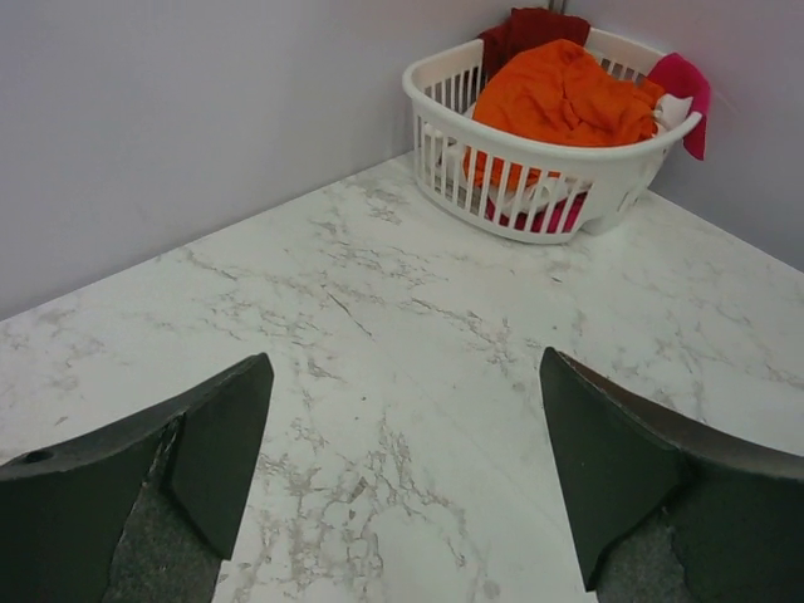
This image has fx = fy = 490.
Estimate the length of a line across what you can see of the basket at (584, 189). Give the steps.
Real size ~ 31.9 cm
Opposite edges: (414, 112), (645, 190)
Size in the image = sqrt((645 - 414)**2 + (190 - 112)**2) = 244 px
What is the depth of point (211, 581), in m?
0.104
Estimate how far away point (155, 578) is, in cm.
8.1
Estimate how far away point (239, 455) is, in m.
0.120
